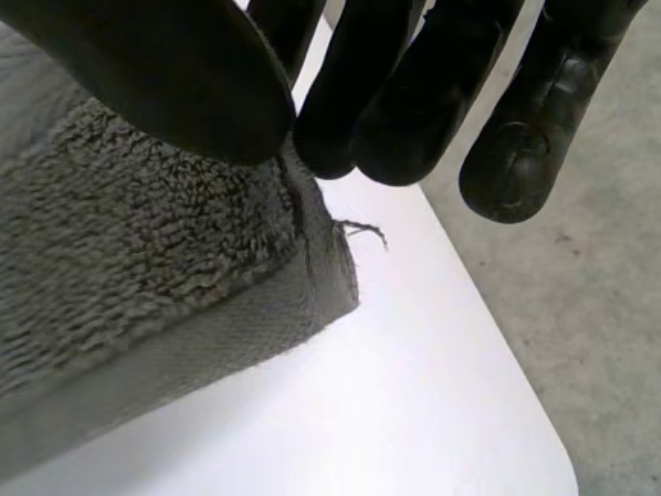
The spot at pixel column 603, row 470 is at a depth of 646 mm.
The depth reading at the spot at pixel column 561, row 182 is 608 mm.
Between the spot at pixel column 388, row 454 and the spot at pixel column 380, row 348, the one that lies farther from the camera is the spot at pixel column 380, row 348.
